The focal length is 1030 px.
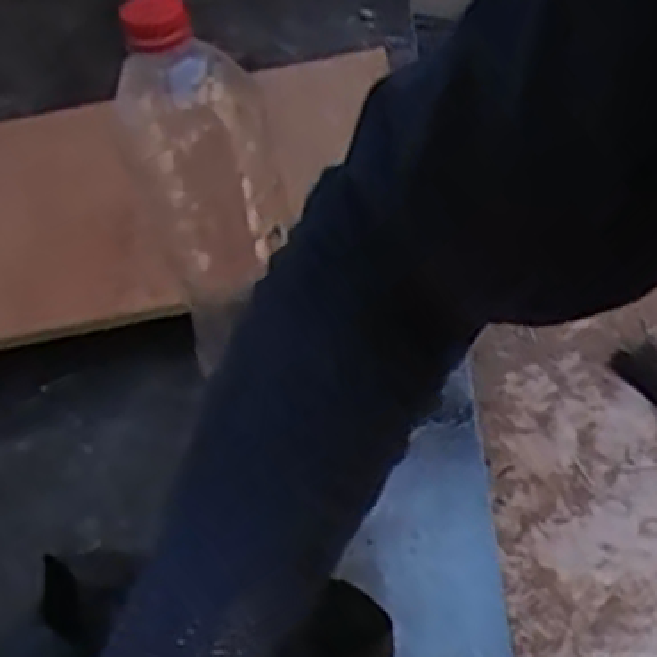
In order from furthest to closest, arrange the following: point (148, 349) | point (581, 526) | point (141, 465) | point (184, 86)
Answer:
point (581, 526) > point (148, 349) > point (141, 465) > point (184, 86)

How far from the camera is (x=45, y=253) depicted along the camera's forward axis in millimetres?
827

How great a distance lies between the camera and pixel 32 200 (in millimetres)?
850

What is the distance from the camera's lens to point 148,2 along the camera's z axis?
0.514m

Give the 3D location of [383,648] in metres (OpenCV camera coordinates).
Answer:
(0.027, 0.155, 0.486)

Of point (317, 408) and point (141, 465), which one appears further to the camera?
point (141, 465)

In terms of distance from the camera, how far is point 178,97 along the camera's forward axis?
0.522 m

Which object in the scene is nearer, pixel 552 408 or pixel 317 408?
pixel 317 408

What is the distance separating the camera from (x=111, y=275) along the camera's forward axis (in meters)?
0.833

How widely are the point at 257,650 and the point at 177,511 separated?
5.8 cm

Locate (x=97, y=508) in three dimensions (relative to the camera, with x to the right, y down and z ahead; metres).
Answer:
(-0.160, 0.126, 0.720)

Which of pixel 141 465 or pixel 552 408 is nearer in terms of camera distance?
pixel 141 465

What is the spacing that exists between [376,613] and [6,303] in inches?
17.08

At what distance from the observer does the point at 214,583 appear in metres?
0.359

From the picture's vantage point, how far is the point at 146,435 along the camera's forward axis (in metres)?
0.749

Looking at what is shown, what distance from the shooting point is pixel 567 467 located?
1.634 metres

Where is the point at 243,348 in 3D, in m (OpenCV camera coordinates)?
(-0.033, 0.008, 0.409)

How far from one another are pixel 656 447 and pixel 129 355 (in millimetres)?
1069

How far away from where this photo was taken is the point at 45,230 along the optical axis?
831mm

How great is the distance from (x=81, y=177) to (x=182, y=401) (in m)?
0.216

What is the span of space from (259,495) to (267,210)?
22.8 cm

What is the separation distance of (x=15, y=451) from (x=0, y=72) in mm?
506

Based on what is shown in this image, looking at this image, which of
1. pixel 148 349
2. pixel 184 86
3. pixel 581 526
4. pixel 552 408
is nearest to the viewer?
pixel 184 86
